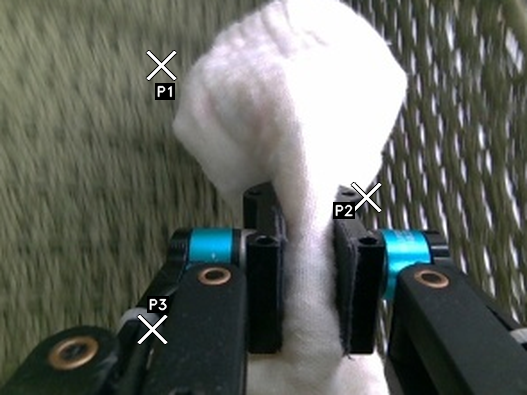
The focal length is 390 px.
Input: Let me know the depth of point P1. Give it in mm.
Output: 196
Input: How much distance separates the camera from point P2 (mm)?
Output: 217
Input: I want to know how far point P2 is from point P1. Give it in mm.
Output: 130
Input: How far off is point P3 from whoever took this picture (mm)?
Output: 64
